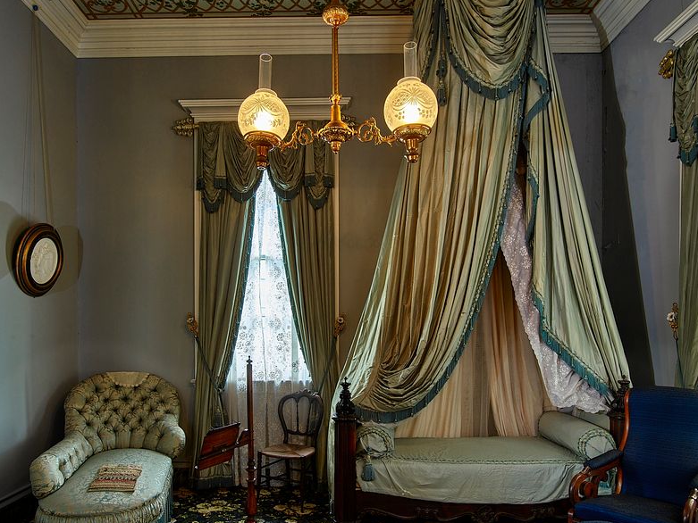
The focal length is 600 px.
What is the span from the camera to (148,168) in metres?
5.02

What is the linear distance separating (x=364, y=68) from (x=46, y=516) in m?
3.94

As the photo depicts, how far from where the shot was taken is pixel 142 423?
446cm

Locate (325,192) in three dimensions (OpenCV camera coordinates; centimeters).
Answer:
(-19, -56, 487)

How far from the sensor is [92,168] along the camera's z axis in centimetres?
501

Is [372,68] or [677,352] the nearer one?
[677,352]

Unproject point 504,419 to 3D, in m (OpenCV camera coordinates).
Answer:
(1.16, 1.18, 4.54)

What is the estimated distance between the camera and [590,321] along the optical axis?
3964 mm

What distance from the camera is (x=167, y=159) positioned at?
502 centimetres

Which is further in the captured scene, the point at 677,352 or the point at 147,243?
the point at 147,243

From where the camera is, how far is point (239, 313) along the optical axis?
15.8 ft

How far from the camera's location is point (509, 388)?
457 centimetres

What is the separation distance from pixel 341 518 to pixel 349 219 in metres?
2.29

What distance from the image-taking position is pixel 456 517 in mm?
3860

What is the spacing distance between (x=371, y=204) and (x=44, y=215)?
2519 millimetres

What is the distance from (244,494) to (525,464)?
2109 millimetres

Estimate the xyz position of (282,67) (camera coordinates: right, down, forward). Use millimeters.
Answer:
(-558, -1636, 5052)

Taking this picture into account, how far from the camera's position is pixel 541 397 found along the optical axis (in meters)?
4.58

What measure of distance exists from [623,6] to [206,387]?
14.2 ft

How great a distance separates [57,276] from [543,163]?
361 cm
